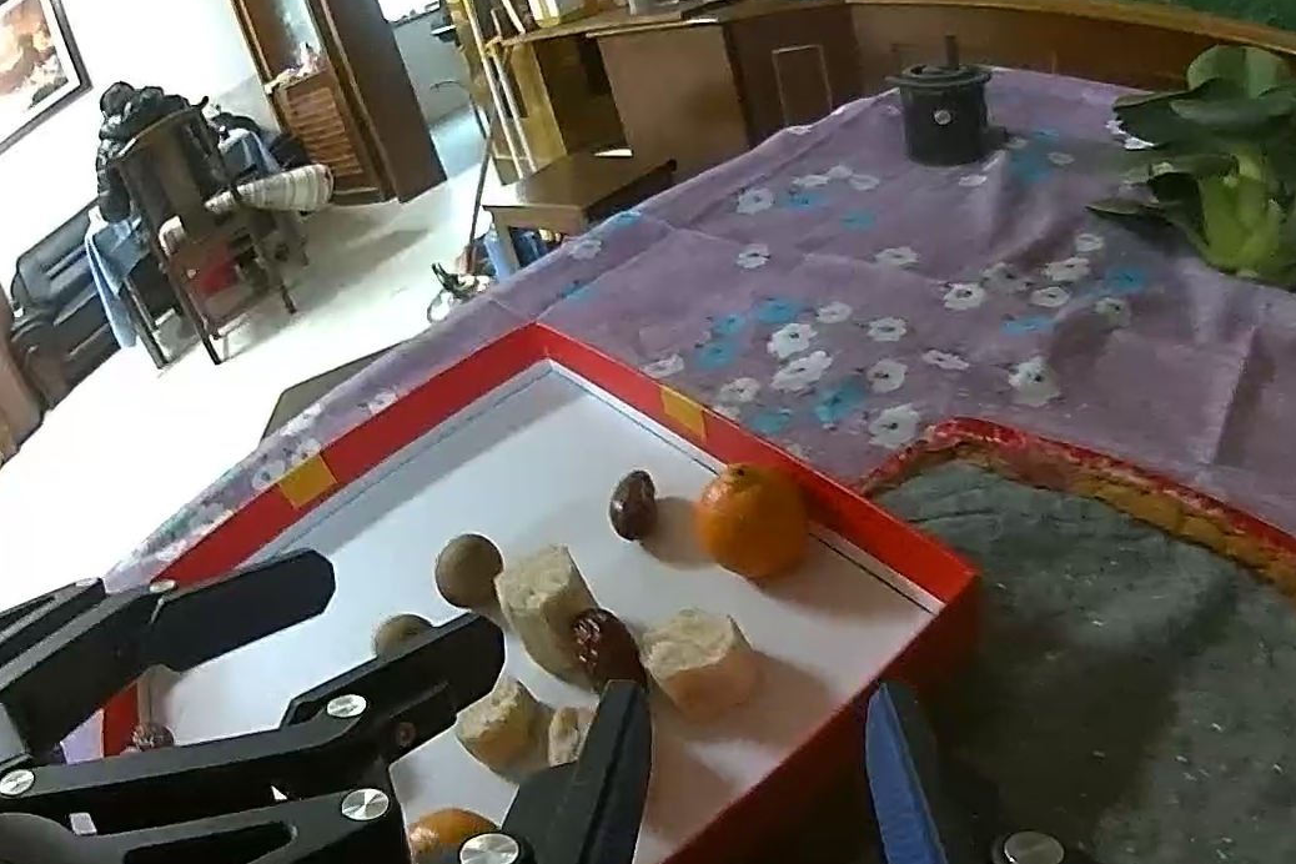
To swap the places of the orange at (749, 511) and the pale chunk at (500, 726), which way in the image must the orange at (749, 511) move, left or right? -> Left
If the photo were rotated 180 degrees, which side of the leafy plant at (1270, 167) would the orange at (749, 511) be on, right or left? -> Right
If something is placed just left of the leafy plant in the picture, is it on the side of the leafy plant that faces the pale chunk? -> Yes
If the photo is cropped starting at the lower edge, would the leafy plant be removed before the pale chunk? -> No
